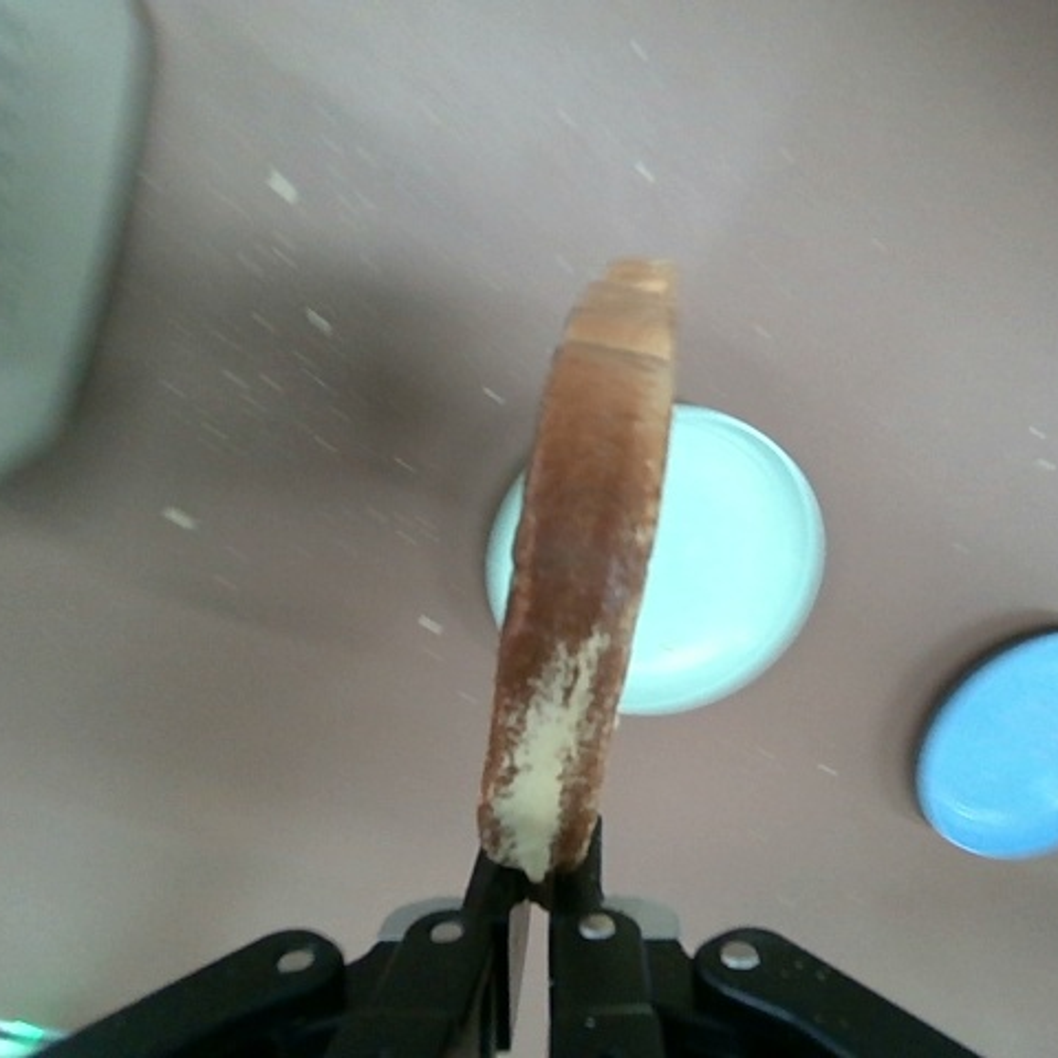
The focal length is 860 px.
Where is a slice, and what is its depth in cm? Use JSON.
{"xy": [605, 413], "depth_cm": 11.4}
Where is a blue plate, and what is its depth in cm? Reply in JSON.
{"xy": [1045, 739], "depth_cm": 64.5}
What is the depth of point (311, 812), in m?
0.558
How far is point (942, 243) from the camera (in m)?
0.489
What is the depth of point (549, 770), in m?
0.121
